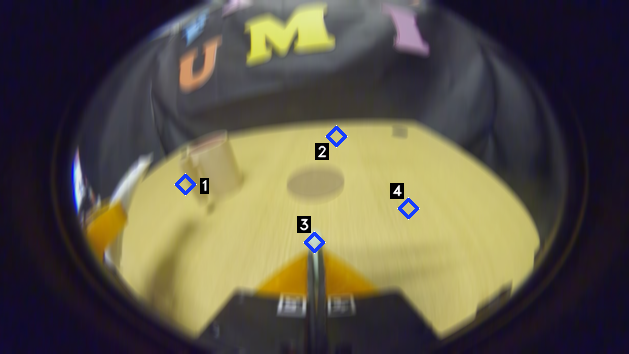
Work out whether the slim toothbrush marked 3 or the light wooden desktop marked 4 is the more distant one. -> The light wooden desktop
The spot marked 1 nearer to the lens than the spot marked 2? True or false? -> True
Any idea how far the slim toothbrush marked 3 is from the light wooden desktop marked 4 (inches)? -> About 5.0 in
